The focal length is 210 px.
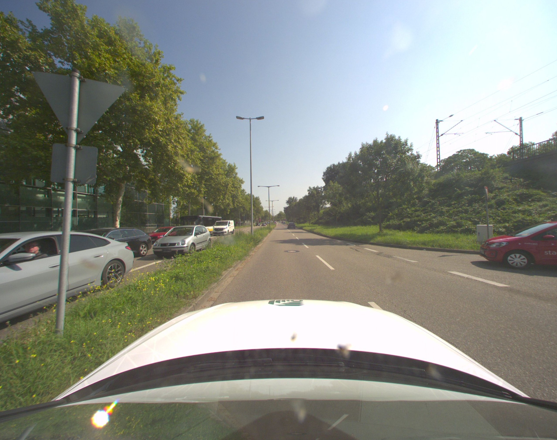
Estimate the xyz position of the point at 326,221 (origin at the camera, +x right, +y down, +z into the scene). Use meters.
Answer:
(11.95, 0.35, 52.37)

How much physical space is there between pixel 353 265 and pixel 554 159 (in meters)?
22.2

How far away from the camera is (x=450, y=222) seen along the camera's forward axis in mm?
14853

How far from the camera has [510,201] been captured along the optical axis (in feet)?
47.4

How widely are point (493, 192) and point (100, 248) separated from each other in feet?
80.6

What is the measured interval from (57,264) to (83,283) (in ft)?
2.08

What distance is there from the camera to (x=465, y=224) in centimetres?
1358

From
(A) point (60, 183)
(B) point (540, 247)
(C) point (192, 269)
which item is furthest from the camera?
(A) point (60, 183)

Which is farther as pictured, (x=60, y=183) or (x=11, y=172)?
(x=60, y=183)

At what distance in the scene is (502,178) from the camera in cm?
1833

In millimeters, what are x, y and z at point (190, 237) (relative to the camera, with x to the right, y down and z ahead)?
(-4122, 800, 10065)

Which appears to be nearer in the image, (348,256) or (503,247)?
(503,247)

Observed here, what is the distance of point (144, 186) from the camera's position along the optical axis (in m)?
23.4

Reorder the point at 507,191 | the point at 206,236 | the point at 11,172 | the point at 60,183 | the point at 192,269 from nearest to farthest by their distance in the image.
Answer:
the point at 192,269 < the point at 206,236 < the point at 11,172 < the point at 507,191 < the point at 60,183

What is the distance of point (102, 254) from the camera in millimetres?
4929

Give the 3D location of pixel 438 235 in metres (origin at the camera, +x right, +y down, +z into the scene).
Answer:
(10.40, 0.99, 13.54)

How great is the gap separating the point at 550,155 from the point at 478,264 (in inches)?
749

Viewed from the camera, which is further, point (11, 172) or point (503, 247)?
point (11, 172)

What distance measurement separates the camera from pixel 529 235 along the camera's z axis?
6251mm

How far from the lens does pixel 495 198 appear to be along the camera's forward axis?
51.1 ft

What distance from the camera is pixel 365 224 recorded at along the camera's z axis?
28010mm

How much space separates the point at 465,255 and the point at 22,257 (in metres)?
13.4

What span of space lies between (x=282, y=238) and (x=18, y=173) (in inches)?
747
